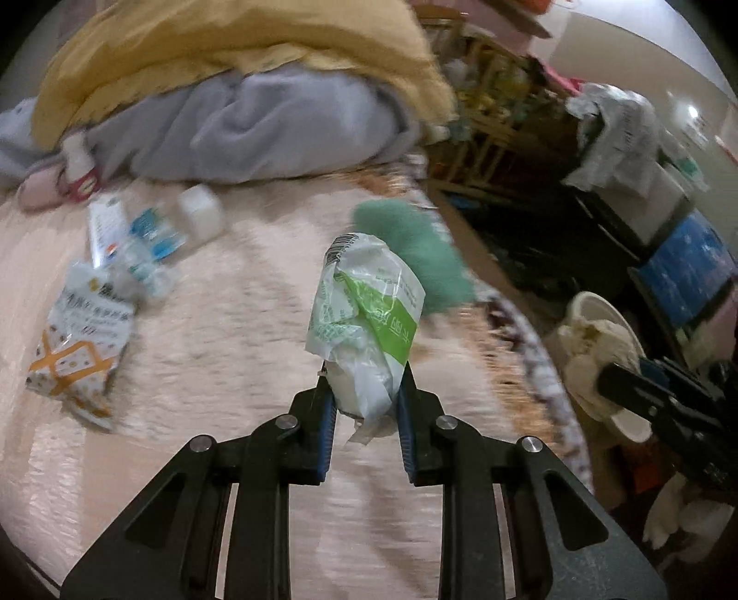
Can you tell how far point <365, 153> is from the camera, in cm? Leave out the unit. 30.8
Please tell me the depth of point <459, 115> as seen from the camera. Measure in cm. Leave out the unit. 73.1
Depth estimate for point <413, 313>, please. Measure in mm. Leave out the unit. 118
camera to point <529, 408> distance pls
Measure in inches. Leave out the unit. 7.2
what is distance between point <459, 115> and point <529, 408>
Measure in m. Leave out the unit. 0.889
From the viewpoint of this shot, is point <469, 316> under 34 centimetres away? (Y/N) Y
